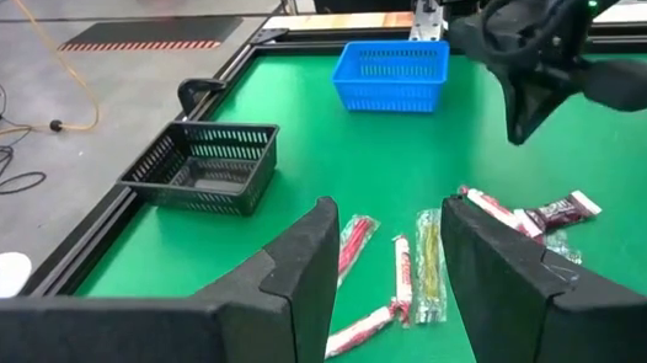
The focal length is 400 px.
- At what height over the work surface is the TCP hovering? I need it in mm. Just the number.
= 241
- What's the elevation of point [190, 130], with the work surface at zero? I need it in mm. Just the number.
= 43
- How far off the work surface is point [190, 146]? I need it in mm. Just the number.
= 20
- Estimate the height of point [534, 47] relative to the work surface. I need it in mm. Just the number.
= 181
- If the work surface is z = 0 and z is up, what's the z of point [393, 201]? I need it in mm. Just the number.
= 0
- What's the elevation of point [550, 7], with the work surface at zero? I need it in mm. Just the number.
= 195
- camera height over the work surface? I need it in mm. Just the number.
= 328
